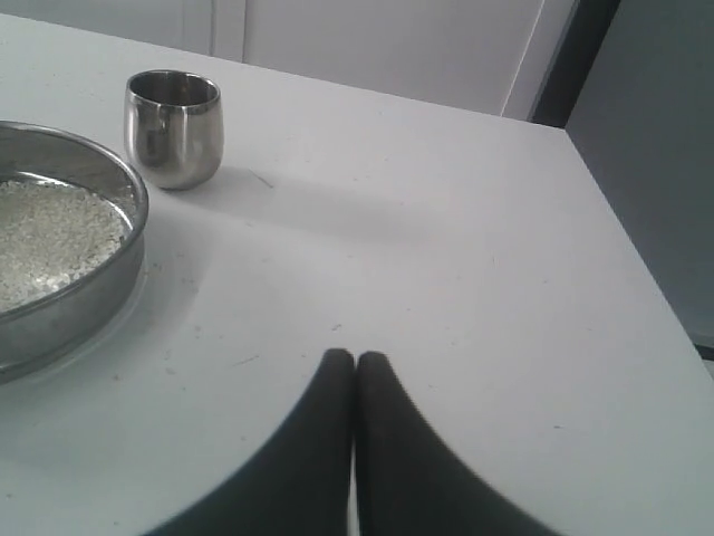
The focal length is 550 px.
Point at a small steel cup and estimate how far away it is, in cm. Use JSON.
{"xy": [182, 139], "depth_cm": 43.7}
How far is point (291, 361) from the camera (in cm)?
35.1
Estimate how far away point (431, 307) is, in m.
0.416
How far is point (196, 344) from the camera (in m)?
0.349
